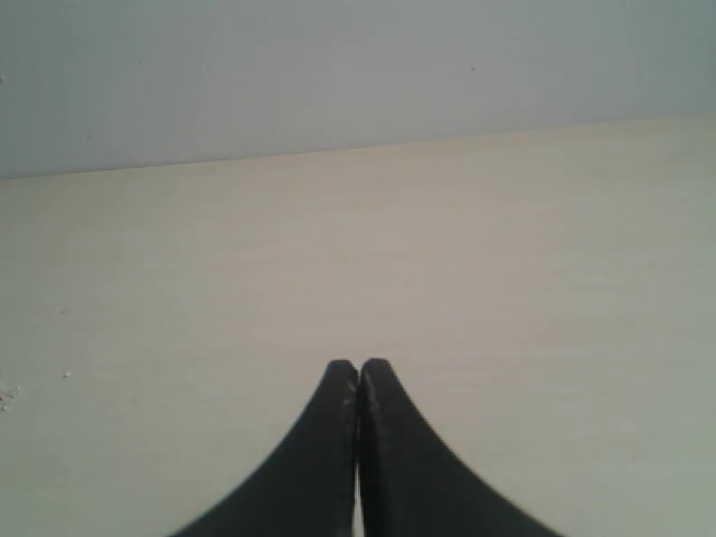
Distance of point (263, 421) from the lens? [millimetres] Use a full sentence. In this image, the depth of point (263, 421) is roughly 346 millimetres.
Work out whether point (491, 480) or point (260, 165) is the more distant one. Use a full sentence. Of point (491, 480) and point (260, 165), the camera is farther from point (260, 165).
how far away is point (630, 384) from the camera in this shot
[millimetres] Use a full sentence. Point (630, 384) is at a depth of 339 millimetres.
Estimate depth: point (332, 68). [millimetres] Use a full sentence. Relative to the camera, point (332, 68) sits at a depth of 614 millimetres.
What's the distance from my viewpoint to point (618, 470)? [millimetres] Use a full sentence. In this image, the depth of point (618, 470) is roughly 295 millimetres.
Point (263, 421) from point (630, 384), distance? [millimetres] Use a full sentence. The vector from point (263, 421) to point (630, 384) has a length of 227 millimetres.
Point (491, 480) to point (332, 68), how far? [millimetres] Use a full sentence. The segment joining point (491, 480) and point (332, 68) has a length of 463 millimetres.
